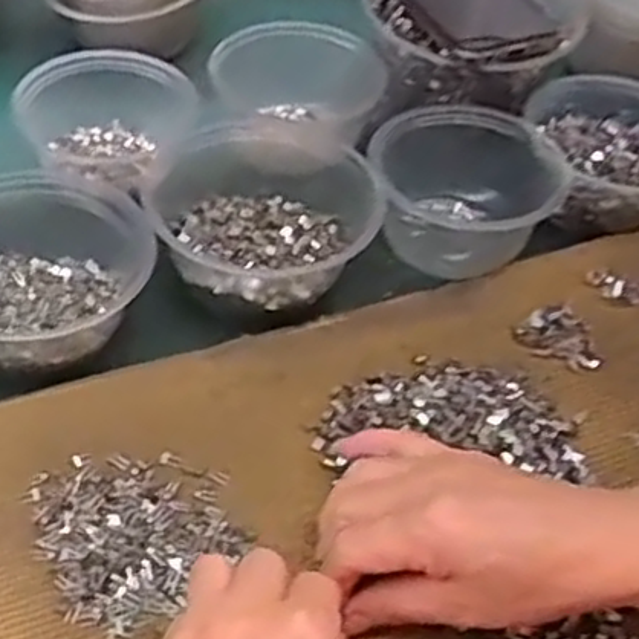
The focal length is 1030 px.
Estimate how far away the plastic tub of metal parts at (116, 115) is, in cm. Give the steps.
Edges: (17, 83), (179, 141)
Real size ≈ 11.2 cm
Size in pixels = √((179 − 17)² + (141 − 83)²) = 172 px
Depth = focal length × real size ÷ size in pixels = 1030 × 11.2 ÷ 172 = 67.1 cm
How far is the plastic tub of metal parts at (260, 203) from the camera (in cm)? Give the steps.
Edges: (143, 206), (386, 206)
Real size ≈ 14.6 cm
Size in pixels = 386 − 143 = 243 px
Depth = focal length × real size ÷ size in pixels = 1030 × 14.6 ÷ 243 = 61.9 cm
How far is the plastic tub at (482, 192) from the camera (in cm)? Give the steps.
Edges: (375, 172), (572, 172)
Real size ≈ 11.9 cm
Size in pixels = 572 − 375 = 197 px
Depth = focal length × real size ÷ size in pixels = 1030 × 11.9 ÷ 197 = 62.2 cm
